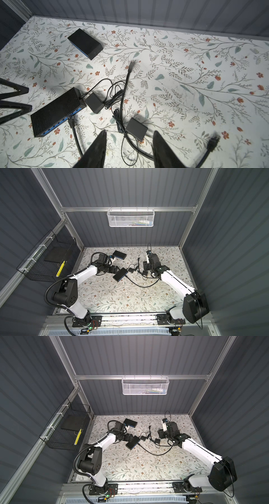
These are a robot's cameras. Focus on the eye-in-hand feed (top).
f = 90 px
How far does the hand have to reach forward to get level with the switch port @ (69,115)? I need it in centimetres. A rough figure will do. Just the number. 14
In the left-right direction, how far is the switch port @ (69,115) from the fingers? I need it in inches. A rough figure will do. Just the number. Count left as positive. 7
